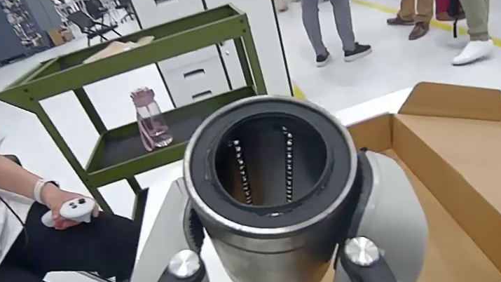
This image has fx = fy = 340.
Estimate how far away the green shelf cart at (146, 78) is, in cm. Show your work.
True size ≈ 69.6 cm
Opposite edges: (65, 157), (224, 5)
Size in pixels = √((224 - 65)² + (157 - 5)²) = 220 px
Distance = focal length × true size / size in pixels = 340 × 69.6 / 220 = 107.6 cm
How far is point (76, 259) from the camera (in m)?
0.749
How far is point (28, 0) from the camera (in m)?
4.372
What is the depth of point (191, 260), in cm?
8.9
